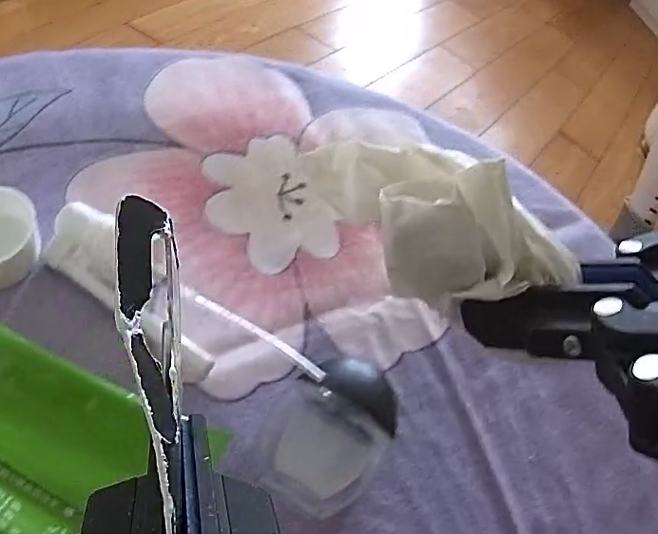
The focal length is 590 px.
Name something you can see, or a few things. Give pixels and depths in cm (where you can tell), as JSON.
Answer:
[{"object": "clear plastic shell", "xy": [317, 461]}, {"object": "round table", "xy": [497, 523], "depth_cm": 18.3}, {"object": "black card wrapper", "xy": [147, 323]}]

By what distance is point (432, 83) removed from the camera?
4.346 feet

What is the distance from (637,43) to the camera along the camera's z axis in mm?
1958

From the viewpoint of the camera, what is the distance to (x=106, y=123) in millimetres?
232

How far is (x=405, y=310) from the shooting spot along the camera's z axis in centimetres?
22.0

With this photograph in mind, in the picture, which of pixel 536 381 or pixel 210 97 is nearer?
pixel 536 381

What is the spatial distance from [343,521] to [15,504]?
0.327 feet

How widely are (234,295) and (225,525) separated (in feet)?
0.412

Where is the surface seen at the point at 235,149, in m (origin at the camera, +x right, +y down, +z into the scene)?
(-0.038, -0.049, 0.242)

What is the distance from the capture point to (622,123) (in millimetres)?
1497

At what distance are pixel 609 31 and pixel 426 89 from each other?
3.812 feet

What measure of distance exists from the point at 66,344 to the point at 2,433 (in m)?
0.039

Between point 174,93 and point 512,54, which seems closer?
point 174,93

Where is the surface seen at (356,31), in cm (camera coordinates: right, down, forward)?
(9.2, -57.7, 138.1)

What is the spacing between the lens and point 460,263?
160 mm

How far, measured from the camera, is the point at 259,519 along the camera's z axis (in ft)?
0.294

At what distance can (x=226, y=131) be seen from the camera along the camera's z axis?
245 millimetres

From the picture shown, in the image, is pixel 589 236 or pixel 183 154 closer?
pixel 183 154
